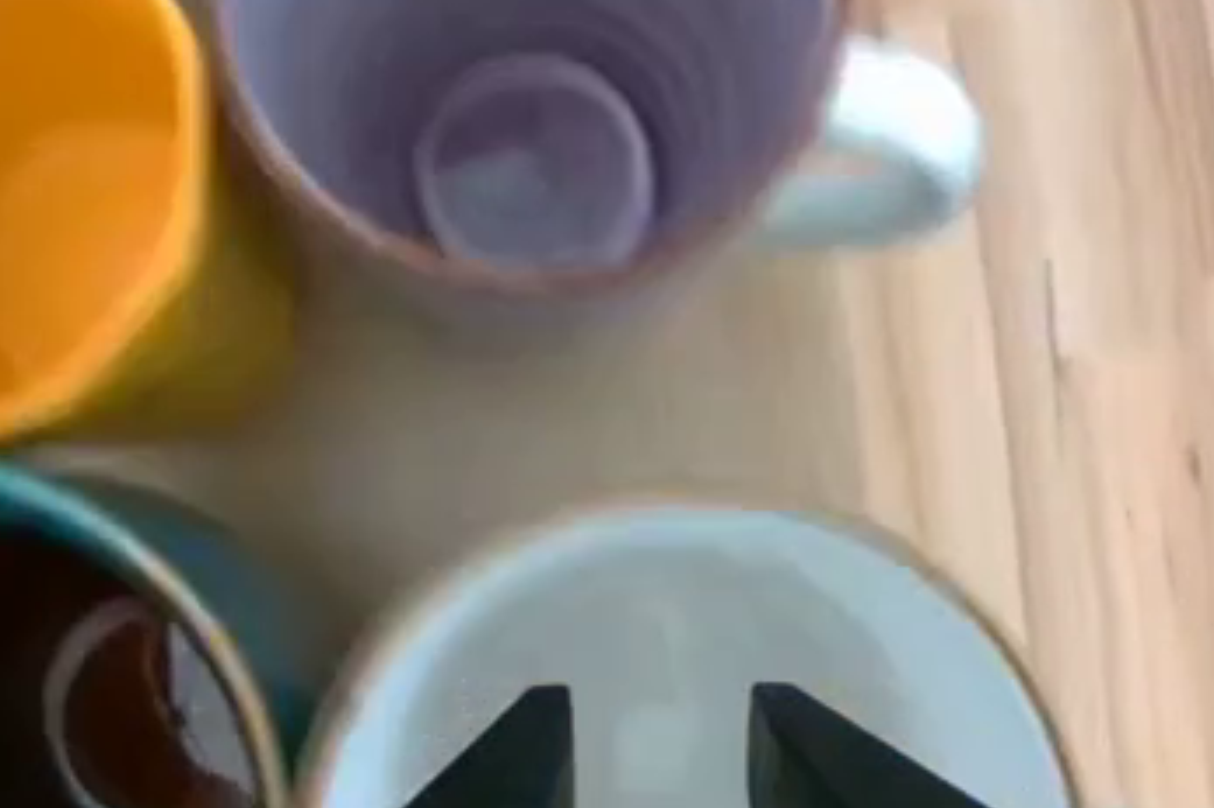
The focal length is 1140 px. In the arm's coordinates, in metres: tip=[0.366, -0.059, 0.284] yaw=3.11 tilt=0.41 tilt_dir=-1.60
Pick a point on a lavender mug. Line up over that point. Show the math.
Lavender mug: at (554, 85)
Going straight down, the gripper lands at: (600, 630)
Gap right in the image ≈ -0.014 m
Gap up in the image ≈ 0.127 m
Image right, in the arm's axes = (cos(yaw), sin(yaw)) = (cos(3.11), sin(3.11)) = (-1.000, 0.032)
Image up, in the arm's axes = (-sin(yaw), cos(yaw)) = (-0.032, -1.000)
Move = gap right * image right + gap up * image up = -0.014 * (-1.000, 0.032) + 0.127 * (-0.032, -1.000) = (0.010, -0.127) m
New position = tip + move = (0.366, -0.059) + (0.010, -0.127) = (0.376, -0.186) m
Length of the move = sqrt(0.010^2 + (-0.127)^2) = 0.127 m
Lined up before the move (within 0.02 m)? 0.127 >= 0.02, so no
